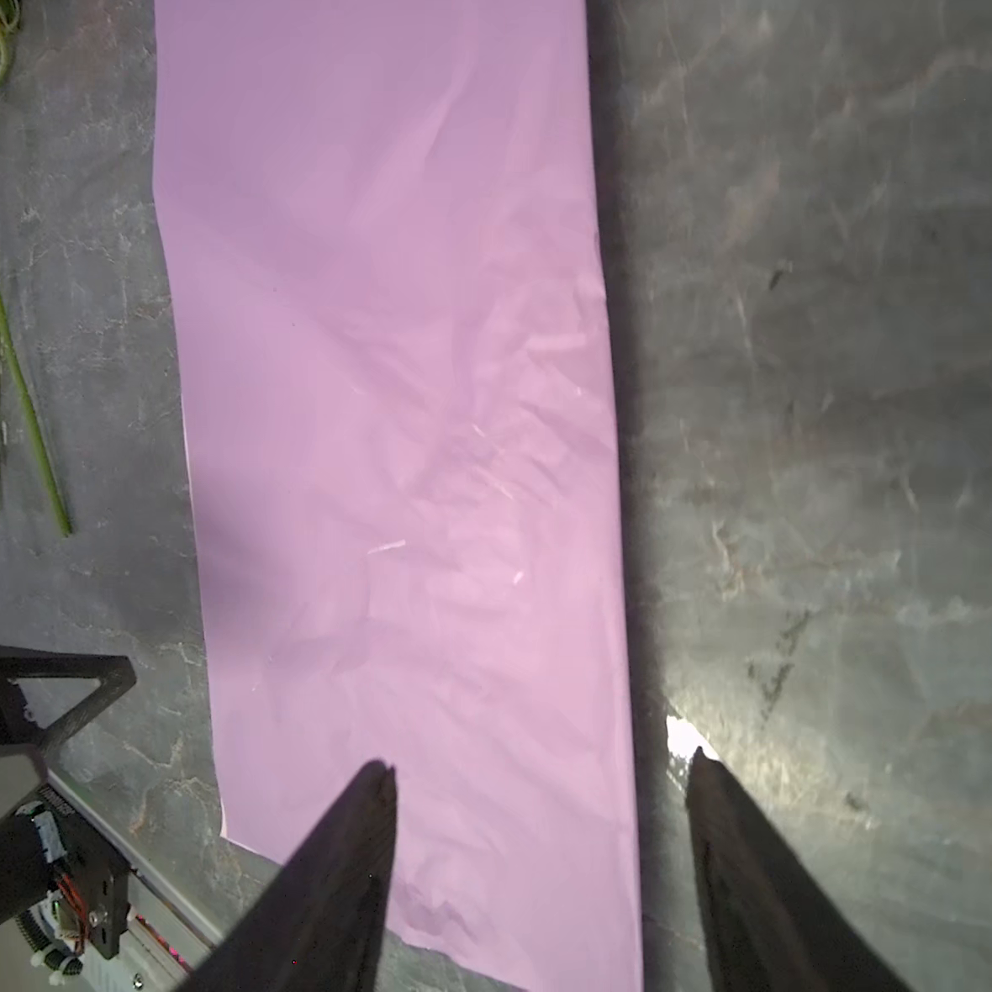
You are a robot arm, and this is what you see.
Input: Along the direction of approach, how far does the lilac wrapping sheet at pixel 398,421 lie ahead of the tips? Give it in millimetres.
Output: 158
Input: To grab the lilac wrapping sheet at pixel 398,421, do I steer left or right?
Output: left
